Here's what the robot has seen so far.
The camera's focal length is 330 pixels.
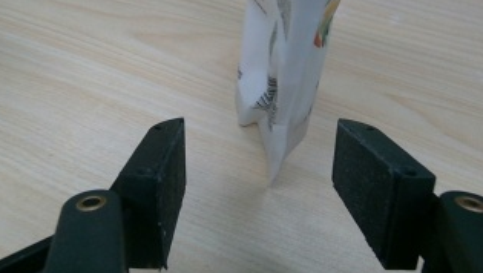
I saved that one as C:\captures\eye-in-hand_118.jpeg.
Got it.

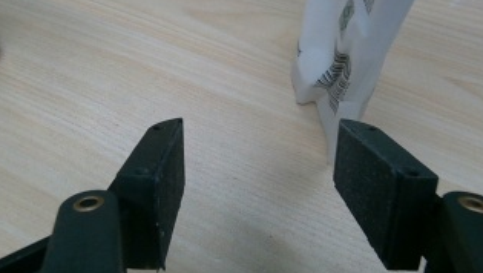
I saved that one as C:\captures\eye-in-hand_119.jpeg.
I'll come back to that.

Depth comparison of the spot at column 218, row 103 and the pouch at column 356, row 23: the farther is the spot at column 218, row 103.
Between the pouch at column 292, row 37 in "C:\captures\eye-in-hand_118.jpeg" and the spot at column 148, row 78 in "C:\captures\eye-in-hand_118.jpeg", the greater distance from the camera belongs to the spot at column 148, row 78 in "C:\captures\eye-in-hand_118.jpeg".
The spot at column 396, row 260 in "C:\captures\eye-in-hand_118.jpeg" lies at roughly 3.0 inches from the camera.
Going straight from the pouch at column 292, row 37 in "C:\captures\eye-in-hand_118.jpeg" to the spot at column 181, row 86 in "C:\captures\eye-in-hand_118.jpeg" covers 3.9 inches.
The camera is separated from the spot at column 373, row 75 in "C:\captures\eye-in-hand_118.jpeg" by 8.0 inches.
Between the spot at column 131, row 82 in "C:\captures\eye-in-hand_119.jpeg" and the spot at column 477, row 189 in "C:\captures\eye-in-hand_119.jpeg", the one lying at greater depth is the spot at column 131, row 82 in "C:\captures\eye-in-hand_119.jpeg".
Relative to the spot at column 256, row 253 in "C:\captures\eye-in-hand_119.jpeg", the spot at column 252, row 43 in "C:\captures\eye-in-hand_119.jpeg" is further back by 2.6 inches.
